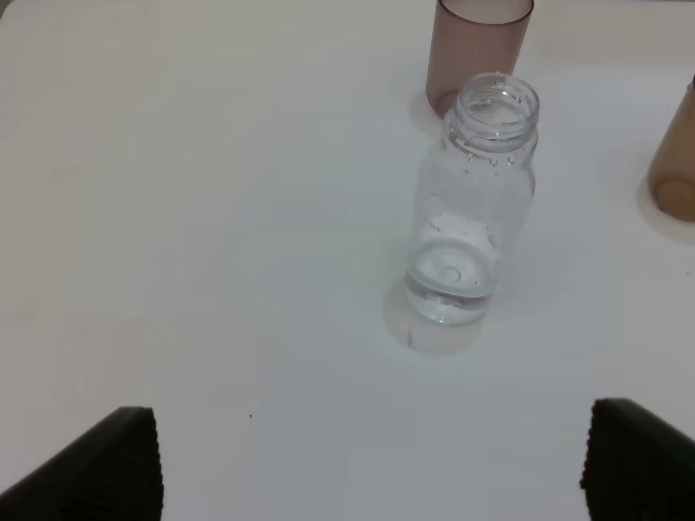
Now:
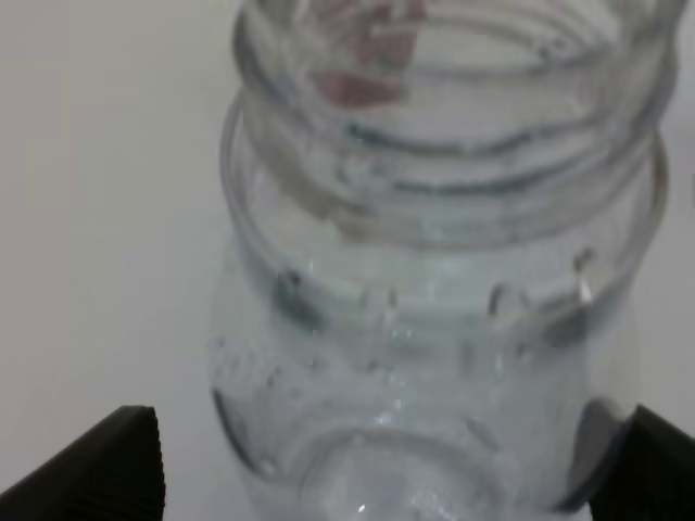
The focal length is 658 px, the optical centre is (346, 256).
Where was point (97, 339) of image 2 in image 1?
[345, 208]
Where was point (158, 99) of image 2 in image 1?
[378, 101]
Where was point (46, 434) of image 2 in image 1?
[325, 238]
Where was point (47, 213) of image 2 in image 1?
[324, 150]
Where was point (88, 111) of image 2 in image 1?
[344, 101]
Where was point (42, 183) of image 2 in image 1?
[322, 135]
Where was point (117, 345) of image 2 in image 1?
[353, 213]
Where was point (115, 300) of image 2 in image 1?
[353, 194]
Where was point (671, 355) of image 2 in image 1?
[590, 269]
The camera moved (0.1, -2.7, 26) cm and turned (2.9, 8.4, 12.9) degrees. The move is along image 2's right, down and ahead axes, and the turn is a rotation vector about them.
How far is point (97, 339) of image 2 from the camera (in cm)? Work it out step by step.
In image 1: (345, 208)
Lens distortion: small
Without the rotation = (345, 208) rotated by (-2.9, -8.4, -12.9) degrees = (242, 253)
Disparity in x = 242 - 97 = 145 px
Pixels from centre = 242 - 346 = -104 px
Depth = (focal length * move right - pixels from centre * move ahead) / disparity = (658 * 0.1 - (-104) * 26) / 145 = (65.8 - (-2704)) / 145 = 2769.8 / 145 = 19.1 cm
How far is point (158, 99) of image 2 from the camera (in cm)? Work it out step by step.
In image 1: (378, 101)
Lens distortion: small
Without the rotation = (378, 101) rotated by (-2.9, -8.4, -12.9) degrees = (251, 142)
Disparity in x = 251 - 158 = 93 px
Pixels from centre = 251 - 346 = -95 px
Depth = (focal length * move right - pixels from centre * move ahead) / disparity = (658 * 0.1 - (-95) * 26) / 93 = (65.8 - (-2470)) / 93 = 2535.8 / 93 = 27.3 cm
